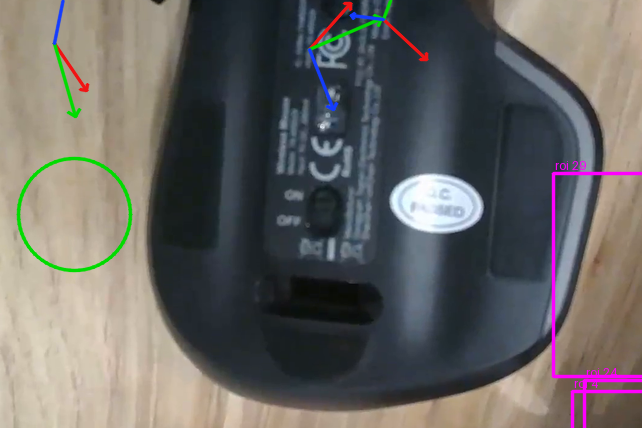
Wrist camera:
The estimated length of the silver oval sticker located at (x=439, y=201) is 1.7 cm.
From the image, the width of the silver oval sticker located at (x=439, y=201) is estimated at 1.0 cm.
